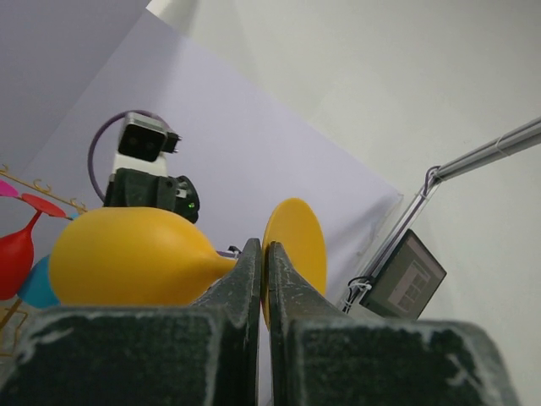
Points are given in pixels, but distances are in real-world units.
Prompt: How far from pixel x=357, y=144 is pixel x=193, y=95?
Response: Close to 54.1 cm.

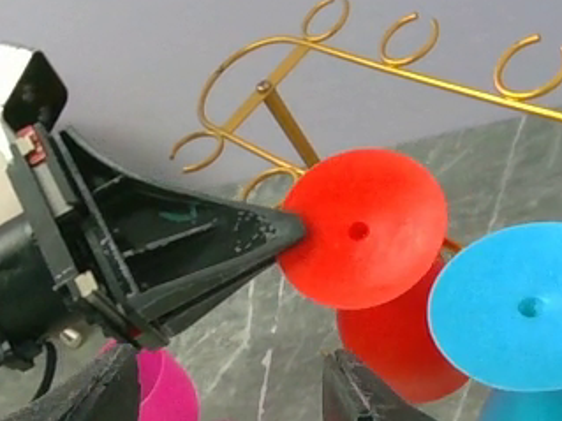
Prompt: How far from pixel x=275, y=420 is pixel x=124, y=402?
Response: Close to 55.7 cm.

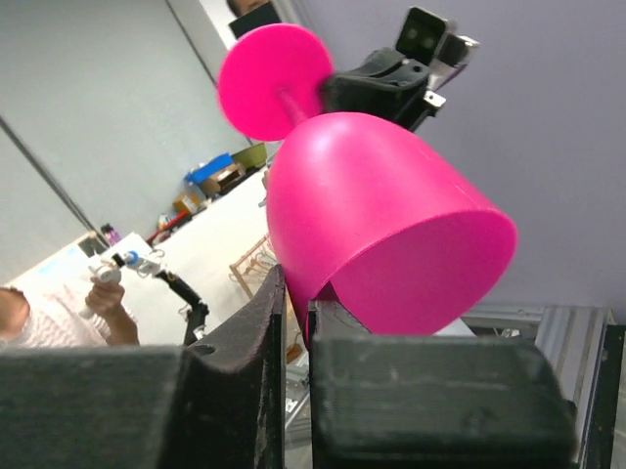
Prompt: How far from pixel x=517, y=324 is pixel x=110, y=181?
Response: Close to 263.3 cm.

